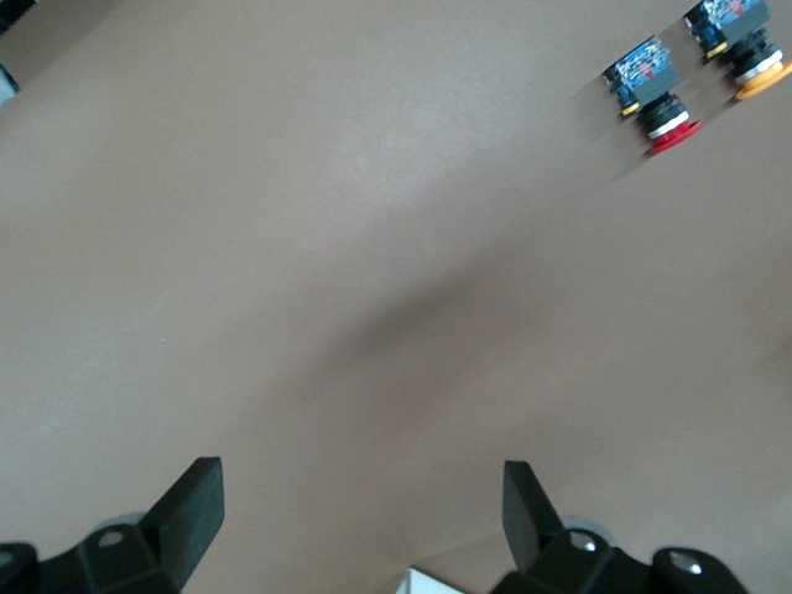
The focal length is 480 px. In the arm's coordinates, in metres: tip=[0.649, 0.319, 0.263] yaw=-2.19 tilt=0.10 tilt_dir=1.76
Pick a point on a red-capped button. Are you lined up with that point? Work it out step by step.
Red-capped button: pixel (655, 107)
Where the gripper would land: (405, 308)
Offset right in the picture ≈ 0.193 m
Offset up in the picture ≈ 0.162 m
Picture right, in the arm's axes = (cos(yaw), sin(yaw)) = (cos(-2.19), sin(-2.19)) = (-0.580, -0.814)
Picture up, in the arm's axes = (-sin(yaw), cos(yaw)) = (0.814, -0.580)
Move = offset right × picture right + offset up × picture up = 0.193 × (-0.580, -0.814) + 0.162 × (0.814, -0.580) = (0.020, -0.251) m
Goal = tip + move = (0.649, 0.319) + (0.020, -0.251) = (0.669, 0.068) m
Length of the move = √(0.020² + (-0.251)²) = 0.252 m
Lined up (within 0.02 m)? 0.252 ≥ 0.02, so no
